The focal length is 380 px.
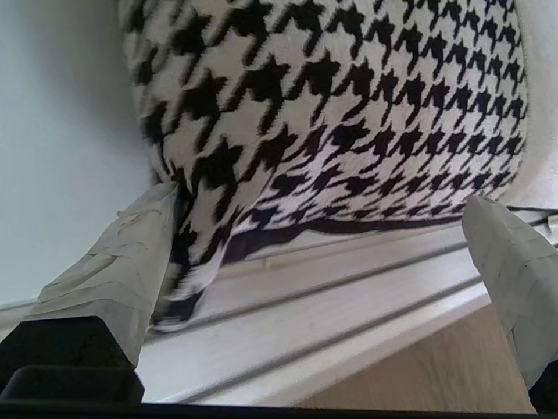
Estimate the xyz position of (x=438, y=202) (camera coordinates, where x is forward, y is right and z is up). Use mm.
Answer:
(241, 103, 4)

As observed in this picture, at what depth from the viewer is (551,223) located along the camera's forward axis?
52.2cm

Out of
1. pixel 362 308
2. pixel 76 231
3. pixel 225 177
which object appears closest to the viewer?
pixel 225 177

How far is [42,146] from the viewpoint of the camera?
202mm

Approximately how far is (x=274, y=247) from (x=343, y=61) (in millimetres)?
153

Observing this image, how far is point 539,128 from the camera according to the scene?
10.37 inches

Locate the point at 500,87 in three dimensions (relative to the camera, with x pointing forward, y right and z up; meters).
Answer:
(0.229, 0.137, 0.076)

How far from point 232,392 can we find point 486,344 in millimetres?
419

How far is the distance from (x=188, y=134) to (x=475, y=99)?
170 mm

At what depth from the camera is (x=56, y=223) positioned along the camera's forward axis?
0.652ft

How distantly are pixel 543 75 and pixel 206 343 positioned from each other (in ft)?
0.961

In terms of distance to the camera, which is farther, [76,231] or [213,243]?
[76,231]

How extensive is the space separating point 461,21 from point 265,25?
127 millimetres

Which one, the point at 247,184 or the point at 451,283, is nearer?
the point at 247,184

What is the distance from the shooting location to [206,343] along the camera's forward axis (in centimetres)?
23.4

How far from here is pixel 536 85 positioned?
0.843 ft

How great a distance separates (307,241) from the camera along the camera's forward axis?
0.294 metres

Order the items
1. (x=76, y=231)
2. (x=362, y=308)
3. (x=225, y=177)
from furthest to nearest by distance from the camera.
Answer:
(x=362, y=308), (x=76, y=231), (x=225, y=177)

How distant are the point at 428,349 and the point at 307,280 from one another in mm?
240

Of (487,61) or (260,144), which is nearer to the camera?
(260,144)

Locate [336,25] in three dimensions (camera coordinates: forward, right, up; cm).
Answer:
(14.9, 2.3, 7.3)

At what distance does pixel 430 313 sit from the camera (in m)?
0.358

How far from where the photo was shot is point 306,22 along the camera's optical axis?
142 mm
